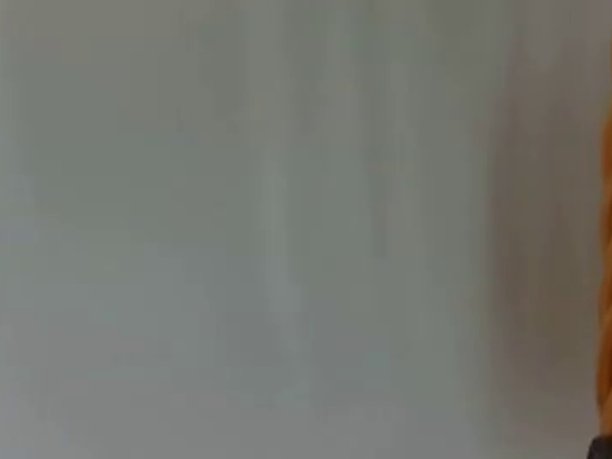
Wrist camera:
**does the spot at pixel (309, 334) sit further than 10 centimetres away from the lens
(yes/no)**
yes

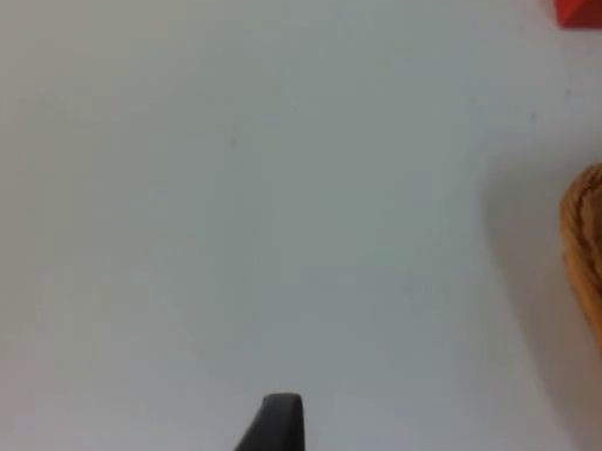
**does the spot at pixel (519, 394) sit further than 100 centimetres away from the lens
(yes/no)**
no

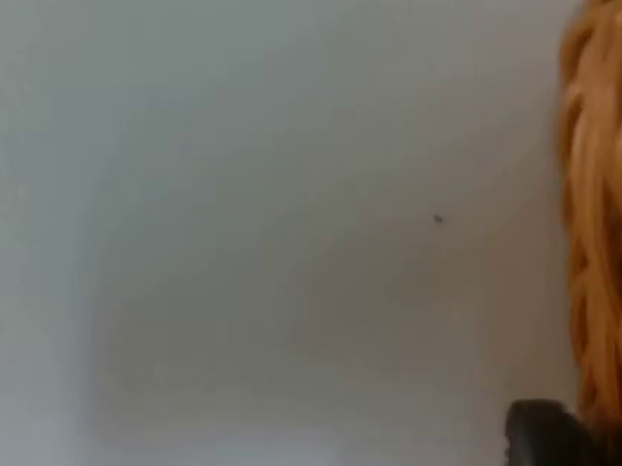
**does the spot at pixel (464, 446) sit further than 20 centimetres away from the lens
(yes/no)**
no

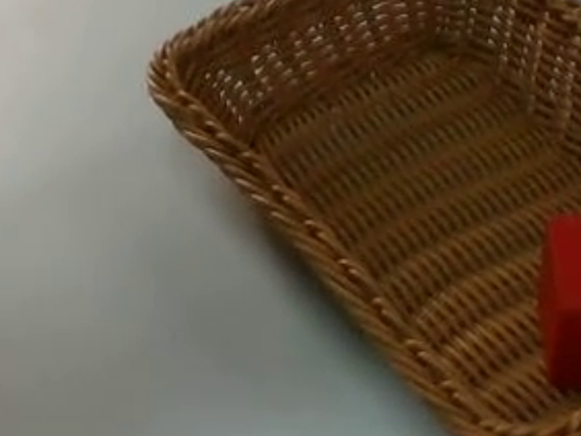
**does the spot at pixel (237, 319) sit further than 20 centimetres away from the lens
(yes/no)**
yes

